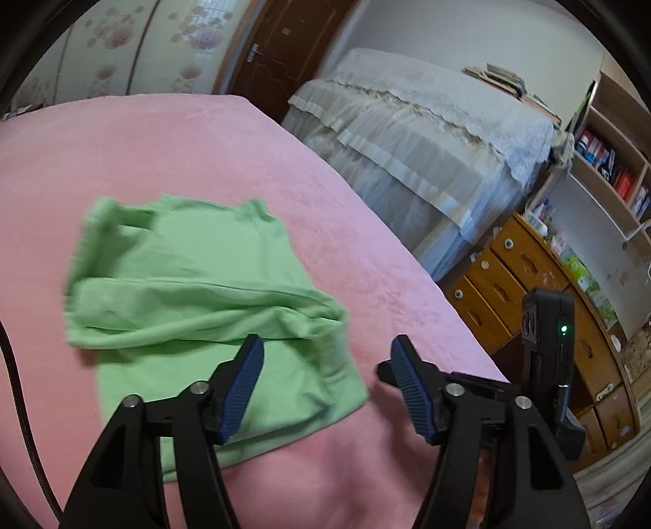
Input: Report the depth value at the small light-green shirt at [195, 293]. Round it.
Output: 0.16 meters
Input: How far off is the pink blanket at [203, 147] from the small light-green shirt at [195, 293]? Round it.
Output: 0.44 meters
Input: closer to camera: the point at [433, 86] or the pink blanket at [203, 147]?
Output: the pink blanket at [203, 147]
